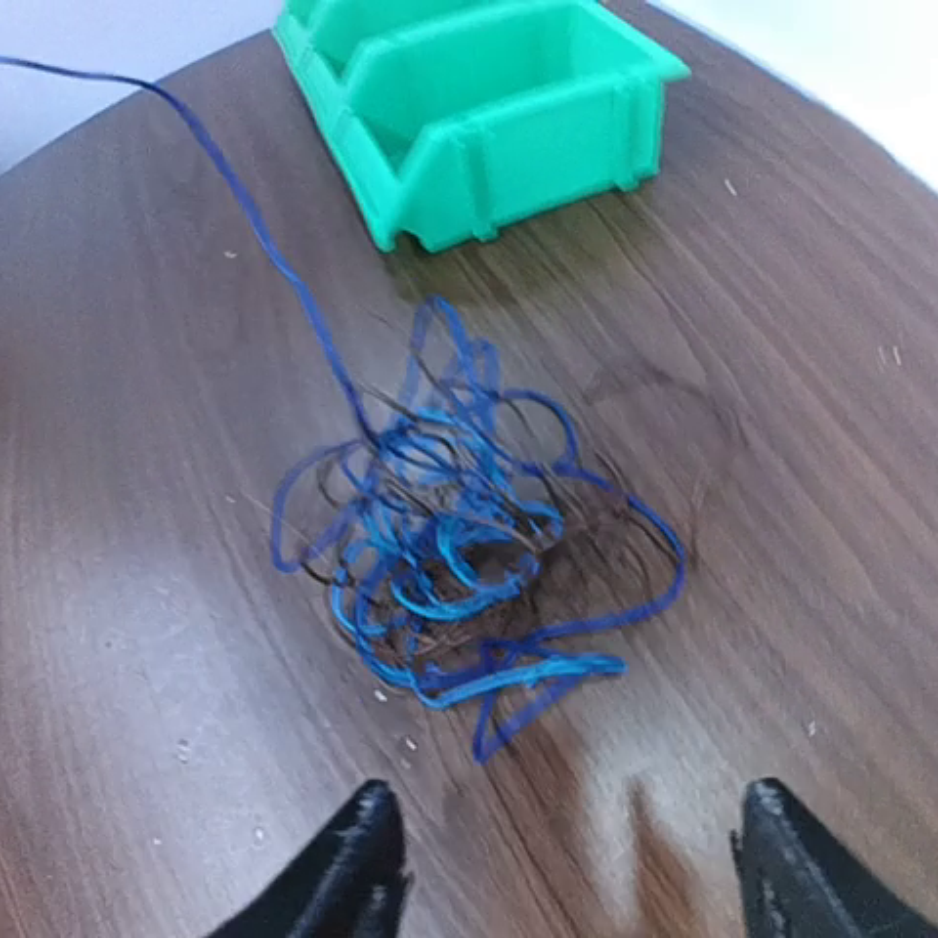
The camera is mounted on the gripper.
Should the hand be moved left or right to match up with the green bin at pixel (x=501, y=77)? Left.
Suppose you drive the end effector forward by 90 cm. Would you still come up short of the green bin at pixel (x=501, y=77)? No.
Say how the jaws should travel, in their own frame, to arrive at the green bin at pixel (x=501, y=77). 4.1 cm left / 16.4 cm up / 37.9 cm forward.
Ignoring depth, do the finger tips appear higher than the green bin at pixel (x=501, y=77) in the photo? No.
